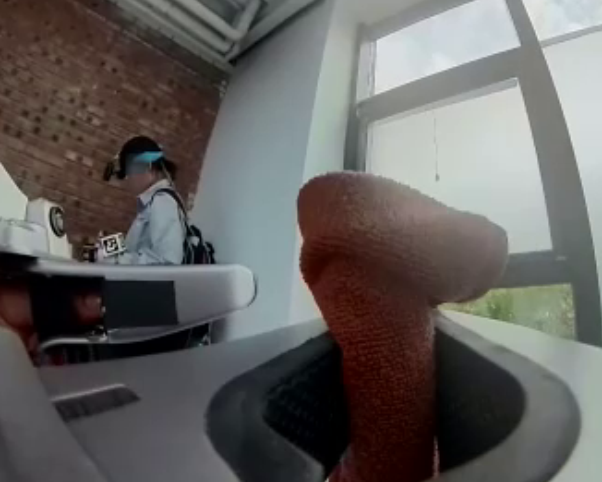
range to the surface at 416,82	1125 mm
the surface at 226,76 depth from viewpoint	2224 mm
viewer distance to the surface at 353,320	81 mm
the surface at 429,270 camera depth	75 mm
camera-to-surface at 490,93 distance	890 mm
camera-to-surface at 564,61 distance	634 mm
the surface at 335,168 distance from viewpoint	1308 mm
